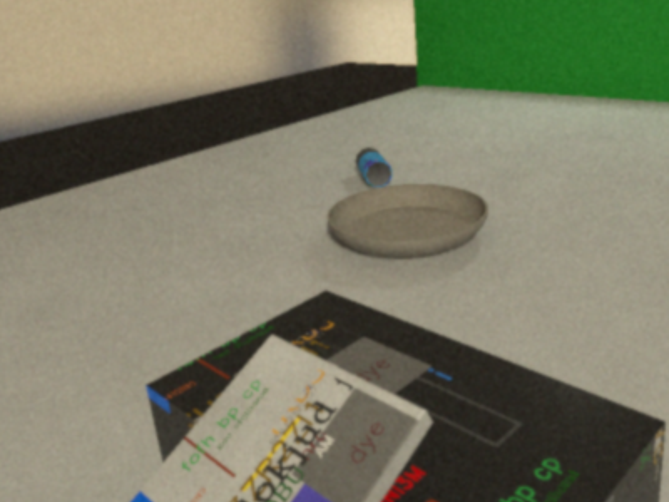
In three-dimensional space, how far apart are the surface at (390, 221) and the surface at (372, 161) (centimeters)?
10.7 cm.

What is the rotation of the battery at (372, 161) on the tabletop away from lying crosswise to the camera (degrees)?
82 deg.

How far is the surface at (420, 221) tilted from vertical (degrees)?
90 deg.

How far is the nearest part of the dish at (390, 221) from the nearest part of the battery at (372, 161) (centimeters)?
6.1 cm.

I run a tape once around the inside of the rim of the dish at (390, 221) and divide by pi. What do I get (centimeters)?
11.6 cm.

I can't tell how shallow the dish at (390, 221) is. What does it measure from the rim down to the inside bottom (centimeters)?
1.6 cm.

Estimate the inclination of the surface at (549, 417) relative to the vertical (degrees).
90 deg.

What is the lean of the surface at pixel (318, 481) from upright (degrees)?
64 deg.

